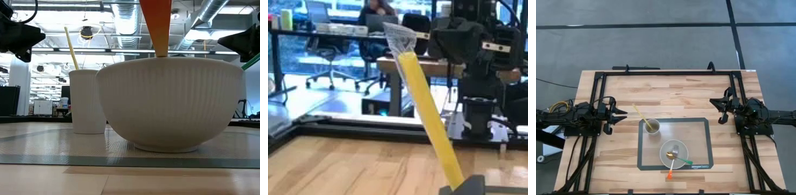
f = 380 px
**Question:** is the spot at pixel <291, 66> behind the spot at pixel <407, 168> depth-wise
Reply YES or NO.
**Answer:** YES

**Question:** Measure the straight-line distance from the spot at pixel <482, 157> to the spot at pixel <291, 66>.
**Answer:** 382 cm

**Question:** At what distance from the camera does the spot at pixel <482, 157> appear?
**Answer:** 71 cm

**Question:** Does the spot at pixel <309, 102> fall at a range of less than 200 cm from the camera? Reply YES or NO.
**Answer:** NO

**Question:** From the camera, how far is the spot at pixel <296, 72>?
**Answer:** 430 cm

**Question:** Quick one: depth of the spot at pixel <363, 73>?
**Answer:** 409 cm

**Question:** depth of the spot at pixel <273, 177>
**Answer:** 63 cm

